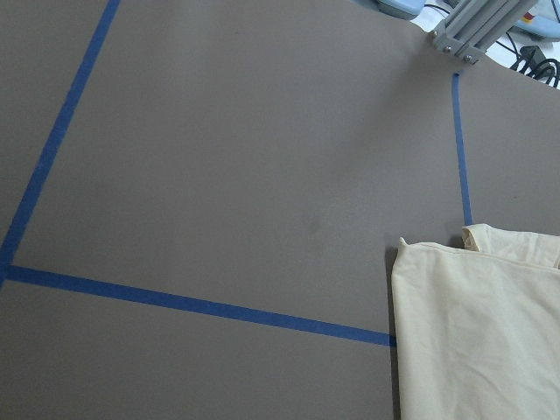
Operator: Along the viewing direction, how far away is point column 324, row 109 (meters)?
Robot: 0.424 m
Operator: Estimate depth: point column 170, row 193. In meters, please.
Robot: 0.333 m
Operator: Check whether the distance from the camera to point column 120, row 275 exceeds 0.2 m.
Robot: yes
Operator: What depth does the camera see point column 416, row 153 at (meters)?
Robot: 0.445 m
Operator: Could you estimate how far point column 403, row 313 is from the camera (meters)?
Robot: 0.360 m
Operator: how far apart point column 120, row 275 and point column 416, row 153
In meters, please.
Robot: 0.323 m
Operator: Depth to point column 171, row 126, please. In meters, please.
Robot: 0.357 m
